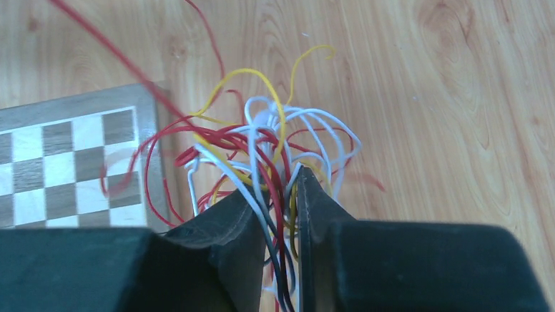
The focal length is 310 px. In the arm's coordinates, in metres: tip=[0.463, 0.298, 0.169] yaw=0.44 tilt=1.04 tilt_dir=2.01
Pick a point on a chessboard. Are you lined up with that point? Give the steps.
Chessboard: at (62, 137)
Where the gripper would land if lowered vertically: (280, 175)
Gap right in the image ≈ -0.217 m
Gap up in the image ≈ 0.044 m
Image right, in the arm's axes = (cos(yaw), sin(yaw)) = (cos(0.44), sin(0.44)) = (0.905, 0.426)
Image up, in the arm's axes = (-sin(yaw), cos(yaw)) = (-0.426, 0.905)
Move = gap right × image right + gap up × image up = -0.217 × (0.905, 0.426) + 0.044 × (-0.426, 0.905) = (-0.215, -0.053) m
Goal = tip + move = (0.463, 0.298) + (-0.215, -0.053) = (0.248, 0.245) m
Length of the move = √((-0.215)² + (-0.053)²) = 0.221 m
Lined up (within 0.02 m)? 0.221 ≥ 0.02, so no
